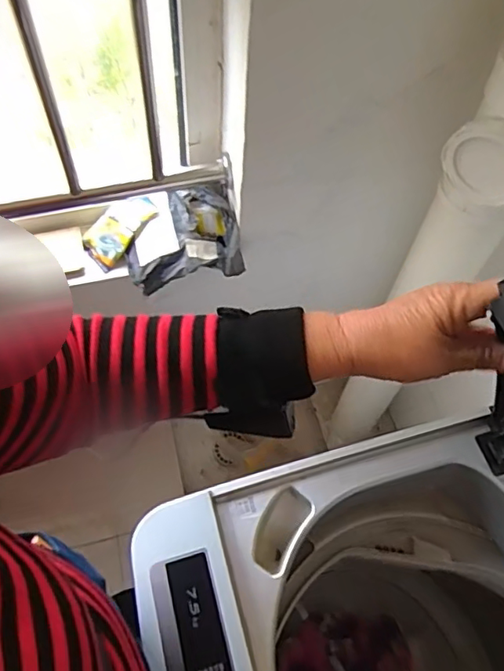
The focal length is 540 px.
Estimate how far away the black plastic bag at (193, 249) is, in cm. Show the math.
Opposite edges: (125, 257), (239, 231)
Real size ~ 20.2 cm
Size in pixels = sqrt((239 - 125)**2 + (257 - 231)**2) = 117 px
Distance from the camera = focal length * real size / size in pixels = 540 * 20.2 / 117 = 93.2 cm
